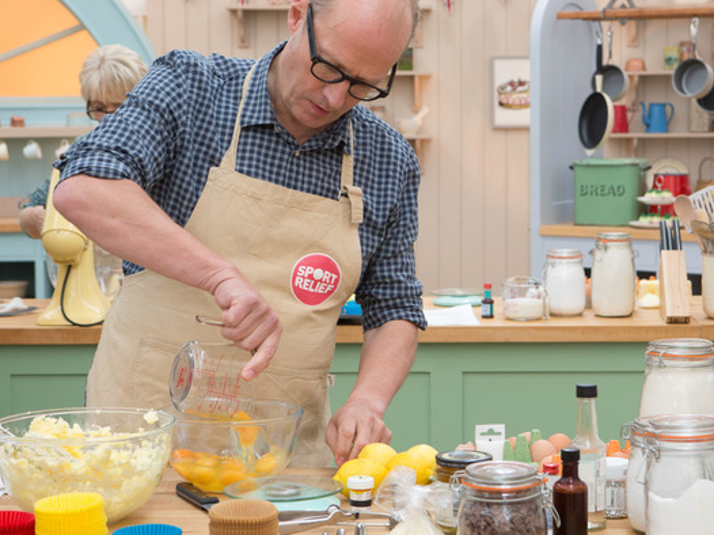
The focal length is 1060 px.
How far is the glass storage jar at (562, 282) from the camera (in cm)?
326.6
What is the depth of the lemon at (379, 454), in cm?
159.8
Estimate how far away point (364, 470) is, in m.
1.52
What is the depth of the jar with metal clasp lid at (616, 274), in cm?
323.4
